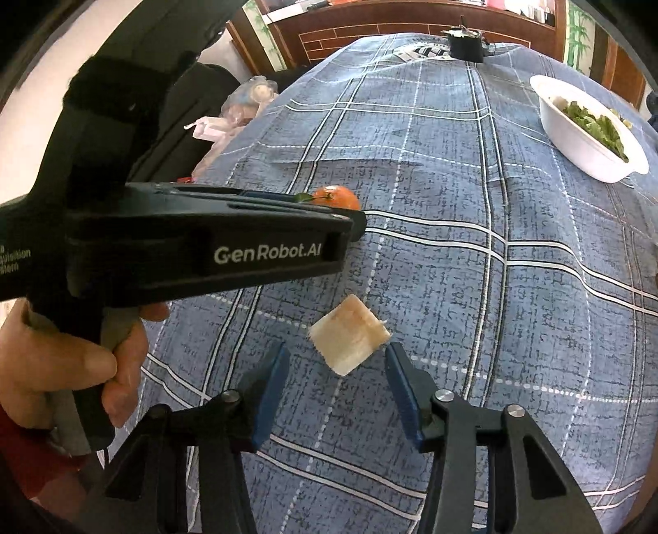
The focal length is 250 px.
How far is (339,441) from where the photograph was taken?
0.118m

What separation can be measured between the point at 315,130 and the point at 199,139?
0.876 meters

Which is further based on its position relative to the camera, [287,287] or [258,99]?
[258,99]

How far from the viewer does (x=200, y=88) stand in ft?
2.461

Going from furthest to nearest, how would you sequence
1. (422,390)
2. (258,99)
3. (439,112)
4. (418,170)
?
(258,99) > (439,112) > (418,170) > (422,390)

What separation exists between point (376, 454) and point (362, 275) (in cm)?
10.5

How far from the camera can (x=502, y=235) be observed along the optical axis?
0.136 m

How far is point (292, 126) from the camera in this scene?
0.764 feet

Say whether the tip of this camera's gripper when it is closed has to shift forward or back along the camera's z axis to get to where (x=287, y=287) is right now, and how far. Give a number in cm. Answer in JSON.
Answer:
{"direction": "forward", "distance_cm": 3.3}

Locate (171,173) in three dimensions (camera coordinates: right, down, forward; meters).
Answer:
(-0.621, -0.414, 0.750)

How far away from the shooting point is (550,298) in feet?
0.363

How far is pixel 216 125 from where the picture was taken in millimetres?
704

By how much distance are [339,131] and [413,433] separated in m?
0.243

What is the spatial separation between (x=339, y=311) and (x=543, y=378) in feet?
0.406

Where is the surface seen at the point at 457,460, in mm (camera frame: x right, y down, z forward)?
(32, 46, 48)

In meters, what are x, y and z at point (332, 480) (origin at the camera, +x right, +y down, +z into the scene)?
(-0.001, 0.109, 0.108)

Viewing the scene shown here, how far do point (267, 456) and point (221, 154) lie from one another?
0.984ft

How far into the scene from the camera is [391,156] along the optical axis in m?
0.184

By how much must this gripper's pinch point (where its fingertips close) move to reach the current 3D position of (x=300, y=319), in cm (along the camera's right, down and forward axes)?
(-2.2, -1.4, 2.3)

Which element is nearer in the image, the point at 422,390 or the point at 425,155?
the point at 422,390

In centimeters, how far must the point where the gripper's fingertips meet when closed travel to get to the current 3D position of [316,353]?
1.7

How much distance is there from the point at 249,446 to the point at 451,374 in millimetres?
104

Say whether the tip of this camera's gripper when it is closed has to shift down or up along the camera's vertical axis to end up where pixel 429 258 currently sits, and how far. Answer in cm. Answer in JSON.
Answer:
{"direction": "up", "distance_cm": 5.1}

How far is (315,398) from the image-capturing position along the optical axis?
13.1cm

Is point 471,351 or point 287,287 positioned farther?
point 287,287

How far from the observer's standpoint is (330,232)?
78mm

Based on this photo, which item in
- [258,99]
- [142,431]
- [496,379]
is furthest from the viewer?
[258,99]
